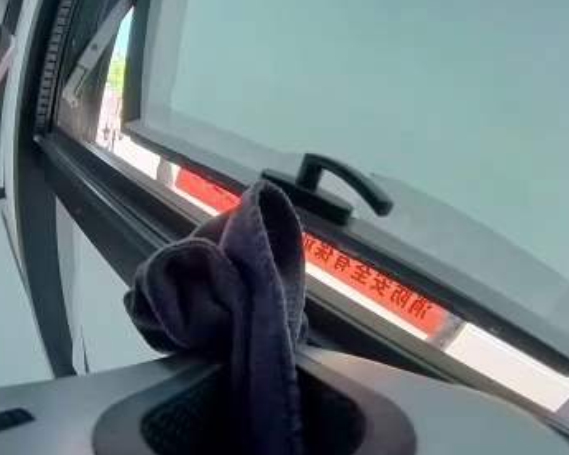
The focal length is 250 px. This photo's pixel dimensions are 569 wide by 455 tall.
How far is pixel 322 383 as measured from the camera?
2.82 inches

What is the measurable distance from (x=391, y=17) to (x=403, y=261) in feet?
0.852

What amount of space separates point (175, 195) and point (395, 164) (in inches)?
8.80

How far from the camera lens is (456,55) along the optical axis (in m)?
0.192

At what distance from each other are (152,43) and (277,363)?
21.52 inches

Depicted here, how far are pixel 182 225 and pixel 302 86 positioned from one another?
0.224 metres

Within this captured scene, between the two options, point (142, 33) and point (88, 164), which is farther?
point (142, 33)

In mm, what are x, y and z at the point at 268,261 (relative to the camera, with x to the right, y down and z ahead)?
(-6, 13, 93)

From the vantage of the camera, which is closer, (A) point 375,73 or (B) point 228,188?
(A) point 375,73

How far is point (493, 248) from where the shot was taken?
225 millimetres

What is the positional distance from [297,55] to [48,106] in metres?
0.400

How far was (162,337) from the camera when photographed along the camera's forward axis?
0.305 ft

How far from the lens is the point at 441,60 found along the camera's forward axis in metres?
0.201

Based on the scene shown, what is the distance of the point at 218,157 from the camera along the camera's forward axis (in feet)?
1.182

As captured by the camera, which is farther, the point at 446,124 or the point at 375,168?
the point at 375,168

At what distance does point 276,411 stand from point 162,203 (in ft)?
0.534

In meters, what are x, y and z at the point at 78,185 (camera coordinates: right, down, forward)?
(-0.216, -0.044, 0.211)

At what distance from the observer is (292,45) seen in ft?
0.877

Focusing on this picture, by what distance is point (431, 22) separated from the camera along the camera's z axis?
19.1 centimetres

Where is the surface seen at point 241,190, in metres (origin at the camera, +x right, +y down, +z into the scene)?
(-0.054, -0.047, 0.306)

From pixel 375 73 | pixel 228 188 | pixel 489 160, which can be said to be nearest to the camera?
pixel 489 160

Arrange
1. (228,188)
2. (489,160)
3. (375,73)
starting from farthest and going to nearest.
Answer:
(228,188)
(375,73)
(489,160)

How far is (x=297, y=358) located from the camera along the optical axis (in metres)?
0.083
